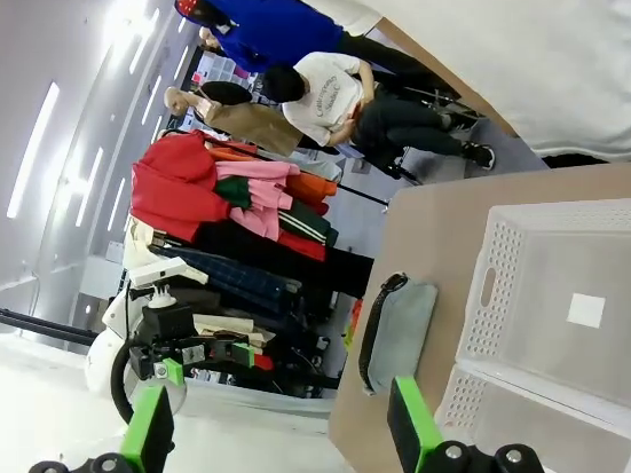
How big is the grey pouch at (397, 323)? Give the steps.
True span ≈ 20.4 cm
Edges: (378, 392), (410, 278)
Span in the image = sqrt((410 - 378)^2 + (392 - 278)^2) = 118 px
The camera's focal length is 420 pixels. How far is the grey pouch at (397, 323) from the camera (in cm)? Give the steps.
Distance from the camera = focal length * true span / span in the image = 420 * 20.4 / 118 = 72.6 cm
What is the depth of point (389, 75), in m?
1.982
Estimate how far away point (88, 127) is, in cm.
364.4
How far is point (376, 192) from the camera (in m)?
2.779
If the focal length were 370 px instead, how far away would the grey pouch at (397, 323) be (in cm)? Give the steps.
Distance from the camera = focal length * true span / span in the image = 370 * 20.4 / 118 = 64.0 cm
